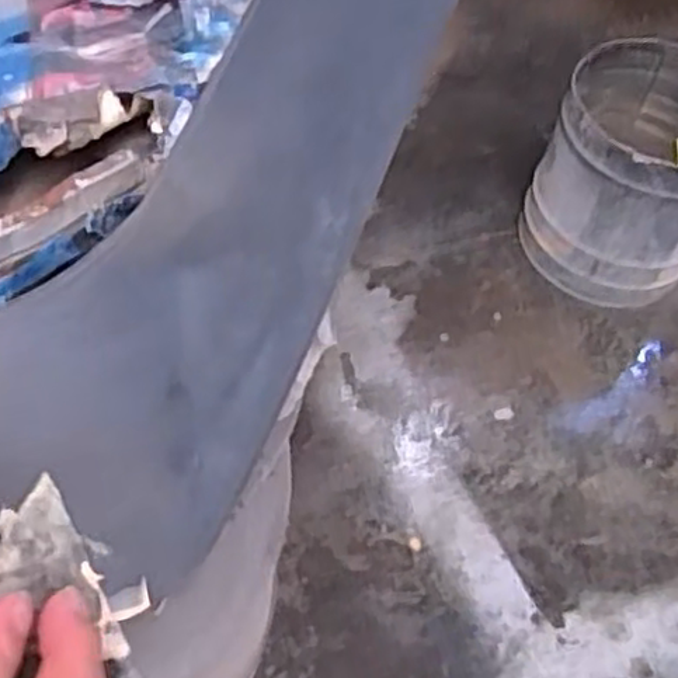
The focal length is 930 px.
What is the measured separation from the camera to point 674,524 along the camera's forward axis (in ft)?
3.94

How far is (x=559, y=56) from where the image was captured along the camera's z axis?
170.5 centimetres

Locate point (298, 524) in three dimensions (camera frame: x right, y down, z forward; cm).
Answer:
(-5.2, 23.4, 117.6)

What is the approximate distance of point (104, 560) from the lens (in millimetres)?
257

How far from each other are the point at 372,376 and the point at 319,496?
20.2 cm

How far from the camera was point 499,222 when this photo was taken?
147.9cm

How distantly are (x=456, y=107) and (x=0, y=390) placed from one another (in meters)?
1.49

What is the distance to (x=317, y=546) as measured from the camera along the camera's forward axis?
3.810ft

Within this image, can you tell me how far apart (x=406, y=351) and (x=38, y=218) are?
1067 millimetres

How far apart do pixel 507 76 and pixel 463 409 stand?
2.323 ft

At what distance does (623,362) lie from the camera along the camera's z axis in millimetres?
1340

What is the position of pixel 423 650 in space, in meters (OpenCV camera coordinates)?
(0.099, 0.365, 1.096)

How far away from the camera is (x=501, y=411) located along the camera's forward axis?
1276 mm

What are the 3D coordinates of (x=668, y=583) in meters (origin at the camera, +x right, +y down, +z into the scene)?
(0.407, 0.301, 1.156)

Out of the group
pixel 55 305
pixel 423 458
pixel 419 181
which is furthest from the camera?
pixel 419 181

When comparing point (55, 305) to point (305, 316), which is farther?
point (305, 316)

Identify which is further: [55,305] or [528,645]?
[528,645]

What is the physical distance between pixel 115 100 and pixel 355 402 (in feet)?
3.23

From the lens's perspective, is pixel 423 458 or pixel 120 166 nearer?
pixel 120 166

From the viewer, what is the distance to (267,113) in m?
0.33

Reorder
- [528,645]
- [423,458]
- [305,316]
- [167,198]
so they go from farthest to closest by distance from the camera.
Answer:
1. [423,458]
2. [528,645]
3. [305,316]
4. [167,198]

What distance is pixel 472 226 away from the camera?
58.23 inches

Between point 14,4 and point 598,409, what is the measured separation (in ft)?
3.44
